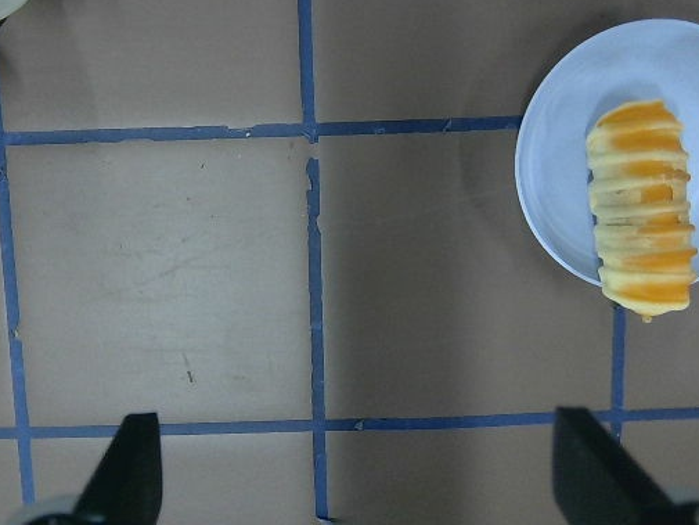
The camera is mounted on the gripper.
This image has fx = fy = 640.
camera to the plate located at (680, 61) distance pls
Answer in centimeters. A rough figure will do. 48 centimetres
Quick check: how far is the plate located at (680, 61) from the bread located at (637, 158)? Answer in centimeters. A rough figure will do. 9 centimetres
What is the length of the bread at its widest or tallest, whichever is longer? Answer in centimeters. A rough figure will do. 15 centimetres
